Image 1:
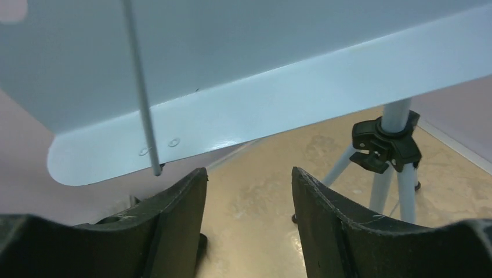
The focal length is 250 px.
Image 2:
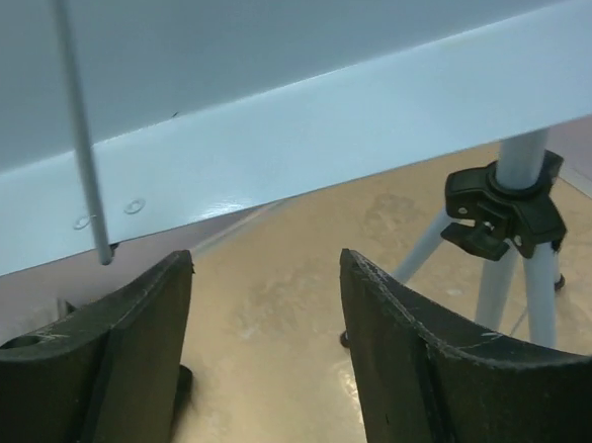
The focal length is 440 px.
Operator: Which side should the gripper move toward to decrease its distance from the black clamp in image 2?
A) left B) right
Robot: B) right
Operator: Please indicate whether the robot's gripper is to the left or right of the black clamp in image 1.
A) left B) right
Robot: A) left
